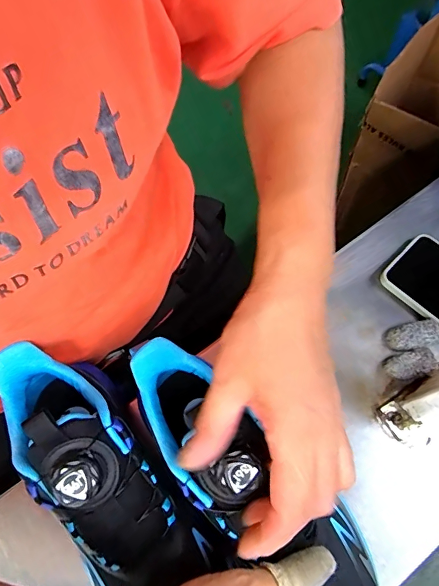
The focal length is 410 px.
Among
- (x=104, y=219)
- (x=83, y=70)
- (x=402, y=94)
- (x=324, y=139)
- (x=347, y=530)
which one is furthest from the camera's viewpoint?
(x=402, y=94)

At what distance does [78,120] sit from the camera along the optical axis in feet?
0.58

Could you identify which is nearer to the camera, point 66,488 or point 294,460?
point 294,460

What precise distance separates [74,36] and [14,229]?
0.261 ft

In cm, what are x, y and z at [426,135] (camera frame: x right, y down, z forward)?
(39.7, -30.1, 78.2)

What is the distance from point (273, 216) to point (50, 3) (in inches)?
5.29

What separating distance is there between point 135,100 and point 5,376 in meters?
0.19

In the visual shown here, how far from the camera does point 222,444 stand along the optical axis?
215 millimetres

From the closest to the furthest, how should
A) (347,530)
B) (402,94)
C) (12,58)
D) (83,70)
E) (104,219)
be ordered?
(12,58) → (83,70) → (104,219) → (347,530) → (402,94)

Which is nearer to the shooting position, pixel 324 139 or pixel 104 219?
pixel 104 219

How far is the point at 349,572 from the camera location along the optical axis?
260 mm

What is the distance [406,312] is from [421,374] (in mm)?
66

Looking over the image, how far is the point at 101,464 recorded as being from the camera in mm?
244

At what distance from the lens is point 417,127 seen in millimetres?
795

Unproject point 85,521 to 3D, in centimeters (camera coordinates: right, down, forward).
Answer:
(-8.2, 14.0, 24.8)

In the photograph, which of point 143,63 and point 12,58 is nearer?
point 12,58

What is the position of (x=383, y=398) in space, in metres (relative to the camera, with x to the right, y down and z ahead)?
(0.145, 0.093, 0.356)

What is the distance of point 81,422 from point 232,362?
0.349 ft

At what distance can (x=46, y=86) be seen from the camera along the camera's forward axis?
16.0 cm

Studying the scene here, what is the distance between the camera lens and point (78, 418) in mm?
244

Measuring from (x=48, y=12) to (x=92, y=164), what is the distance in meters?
0.06

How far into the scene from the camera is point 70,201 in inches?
7.53

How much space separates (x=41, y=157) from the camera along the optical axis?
0.557ft
